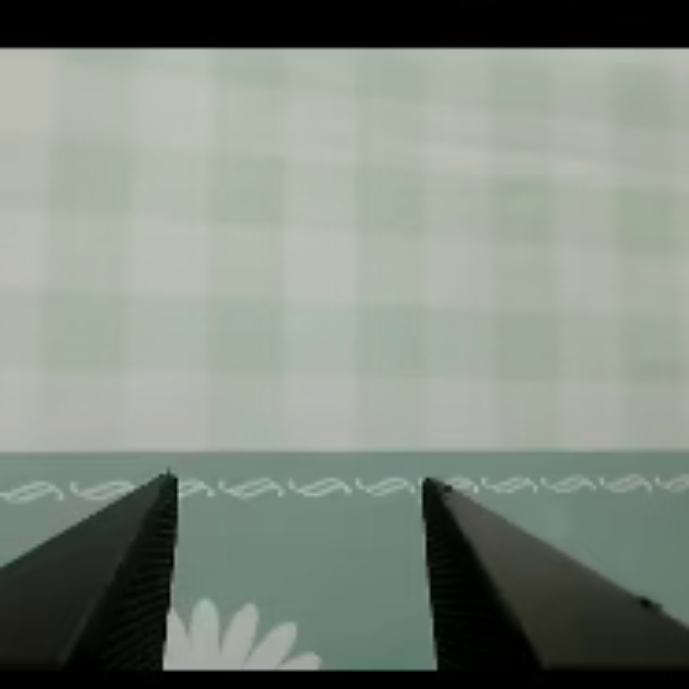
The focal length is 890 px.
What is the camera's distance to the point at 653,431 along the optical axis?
1.641 ft

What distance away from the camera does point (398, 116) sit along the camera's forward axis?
49.1 centimetres

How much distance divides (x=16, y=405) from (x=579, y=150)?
0.340 metres

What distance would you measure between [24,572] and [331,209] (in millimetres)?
397

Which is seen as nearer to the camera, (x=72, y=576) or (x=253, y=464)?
(x=72, y=576)

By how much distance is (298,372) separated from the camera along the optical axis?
0.447 meters

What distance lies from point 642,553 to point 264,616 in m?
0.211

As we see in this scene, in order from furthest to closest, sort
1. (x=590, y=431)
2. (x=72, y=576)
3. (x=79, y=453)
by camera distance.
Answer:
(x=590, y=431) → (x=79, y=453) → (x=72, y=576)

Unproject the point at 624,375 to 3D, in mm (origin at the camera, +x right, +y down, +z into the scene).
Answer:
(156, 18, 501)

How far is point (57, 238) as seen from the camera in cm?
42.5

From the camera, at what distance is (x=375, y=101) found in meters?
0.489

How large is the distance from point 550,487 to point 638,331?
107 millimetres

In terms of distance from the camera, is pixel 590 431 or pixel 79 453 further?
pixel 590 431

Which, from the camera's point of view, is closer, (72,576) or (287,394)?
(72,576)

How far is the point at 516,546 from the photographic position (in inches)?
3.81

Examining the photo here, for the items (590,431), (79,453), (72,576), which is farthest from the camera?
(590,431)

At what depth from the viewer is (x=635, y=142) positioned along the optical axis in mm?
533

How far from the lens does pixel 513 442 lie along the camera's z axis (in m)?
0.474

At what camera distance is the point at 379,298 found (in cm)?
46.8

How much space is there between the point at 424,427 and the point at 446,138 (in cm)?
16.2

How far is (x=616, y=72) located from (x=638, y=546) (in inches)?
10.89

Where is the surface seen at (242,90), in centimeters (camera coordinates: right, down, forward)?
(-5.3, -13.3, 46.8)

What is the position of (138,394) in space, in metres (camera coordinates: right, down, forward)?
(-0.098, 0.024, 0.422)
